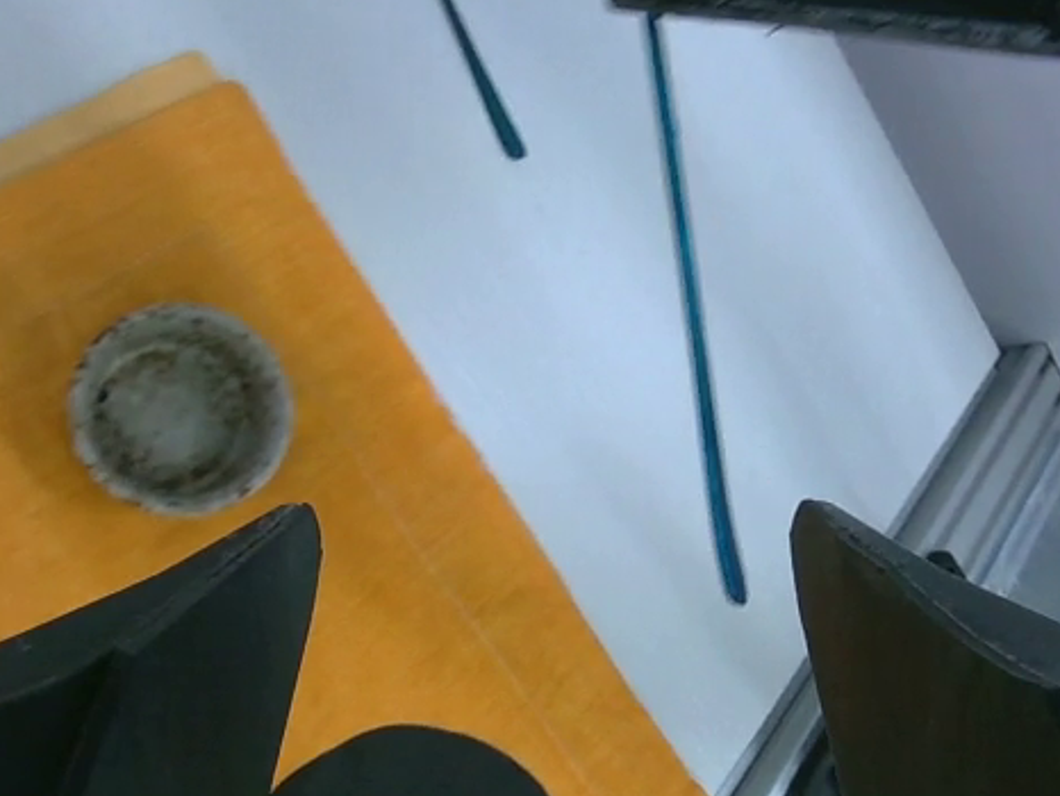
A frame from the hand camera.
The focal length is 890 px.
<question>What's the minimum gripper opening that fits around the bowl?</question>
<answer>About 7.1 cm</answer>
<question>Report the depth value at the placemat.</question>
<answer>About 30.4 cm</answer>
